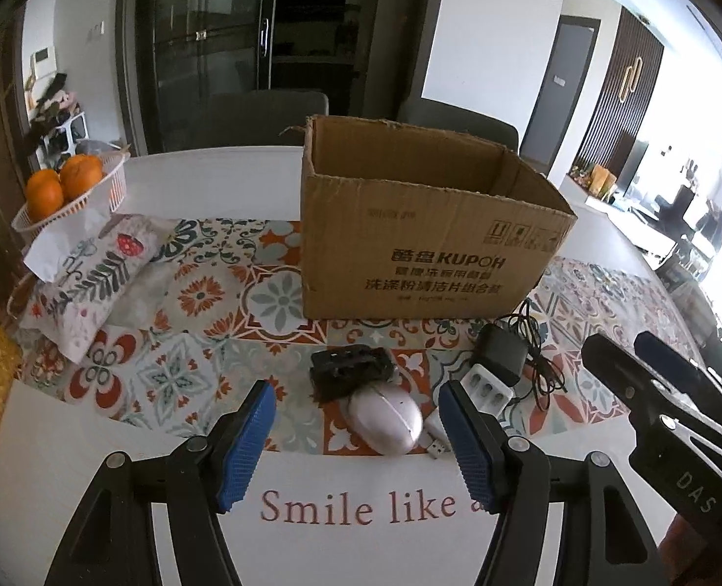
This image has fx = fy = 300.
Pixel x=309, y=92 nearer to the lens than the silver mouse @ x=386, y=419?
no

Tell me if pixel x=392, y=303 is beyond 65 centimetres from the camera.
no

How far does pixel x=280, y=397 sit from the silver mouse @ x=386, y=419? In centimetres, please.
8.8

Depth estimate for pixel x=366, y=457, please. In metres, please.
0.204

